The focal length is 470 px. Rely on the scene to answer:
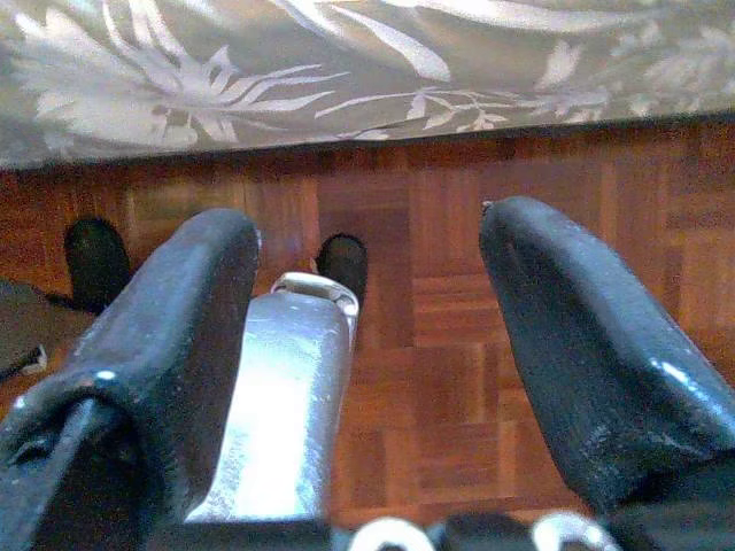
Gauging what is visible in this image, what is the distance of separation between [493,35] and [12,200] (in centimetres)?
67.9

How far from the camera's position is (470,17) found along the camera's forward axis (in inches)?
11.48

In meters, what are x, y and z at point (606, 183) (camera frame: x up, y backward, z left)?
(0.128, -0.671, -0.353)

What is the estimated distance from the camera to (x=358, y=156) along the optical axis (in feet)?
2.141

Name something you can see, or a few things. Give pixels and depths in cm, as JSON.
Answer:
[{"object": "wooden floor", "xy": [425, 346], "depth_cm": 70.3}]

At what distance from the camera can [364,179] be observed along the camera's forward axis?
0.659 meters

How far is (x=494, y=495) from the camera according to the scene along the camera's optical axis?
2.430 ft

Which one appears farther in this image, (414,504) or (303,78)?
(414,504)

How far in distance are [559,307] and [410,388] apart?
2.195 ft

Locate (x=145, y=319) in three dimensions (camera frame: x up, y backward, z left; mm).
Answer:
(-6, -60, 29)

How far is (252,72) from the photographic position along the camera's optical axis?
1.031ft

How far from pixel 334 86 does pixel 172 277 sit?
31.4 cm

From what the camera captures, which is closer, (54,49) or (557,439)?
(557,439)

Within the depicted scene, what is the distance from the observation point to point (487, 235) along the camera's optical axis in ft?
0.324

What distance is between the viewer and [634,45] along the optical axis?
0.354 m

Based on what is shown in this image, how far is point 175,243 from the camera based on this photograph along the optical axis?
7.5 centimetres

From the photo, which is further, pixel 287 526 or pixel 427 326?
pixel 427 326

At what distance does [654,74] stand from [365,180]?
0.363 meters
